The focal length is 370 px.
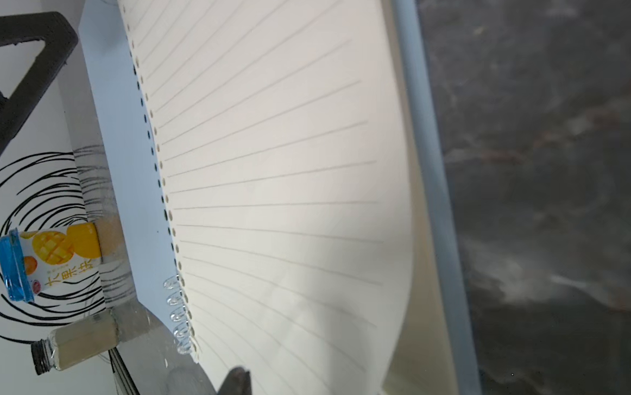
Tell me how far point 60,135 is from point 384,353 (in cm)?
70.6

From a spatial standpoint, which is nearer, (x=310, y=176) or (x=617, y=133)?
(x=617, y=133)

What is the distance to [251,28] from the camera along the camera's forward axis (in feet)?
0.322

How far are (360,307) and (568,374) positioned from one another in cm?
4.4

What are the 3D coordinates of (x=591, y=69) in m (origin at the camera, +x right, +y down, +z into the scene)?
(0.041, -0.018, 0.055)

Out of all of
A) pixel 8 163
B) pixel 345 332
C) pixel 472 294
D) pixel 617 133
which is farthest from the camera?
pixel 8 163

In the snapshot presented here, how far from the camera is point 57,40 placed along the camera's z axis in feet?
0.576

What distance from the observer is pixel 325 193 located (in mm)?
94

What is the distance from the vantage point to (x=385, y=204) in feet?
0.275

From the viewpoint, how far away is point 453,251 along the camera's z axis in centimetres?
8.0

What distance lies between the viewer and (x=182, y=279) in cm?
20.8

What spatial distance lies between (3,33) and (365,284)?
0.655 feet

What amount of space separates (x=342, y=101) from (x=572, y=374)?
64 mm

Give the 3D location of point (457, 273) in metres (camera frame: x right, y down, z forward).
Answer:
(0.030, 0.015, 0.080)

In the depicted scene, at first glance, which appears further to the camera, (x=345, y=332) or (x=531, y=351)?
(x=345, y=332)

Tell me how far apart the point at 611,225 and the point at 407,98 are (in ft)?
0.129

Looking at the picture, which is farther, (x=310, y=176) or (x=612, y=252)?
(x=310, y=176)

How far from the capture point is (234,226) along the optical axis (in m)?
0.136

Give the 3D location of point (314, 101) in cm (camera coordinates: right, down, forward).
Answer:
(-0.1, -2.2, 8.7)

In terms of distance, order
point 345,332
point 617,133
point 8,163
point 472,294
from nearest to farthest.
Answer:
1. point 617,133
2. point 472,294
3. point 345,332
4. point 8,163

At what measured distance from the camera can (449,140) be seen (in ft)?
0.244

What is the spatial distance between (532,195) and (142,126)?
0.214m

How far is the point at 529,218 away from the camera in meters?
0.067
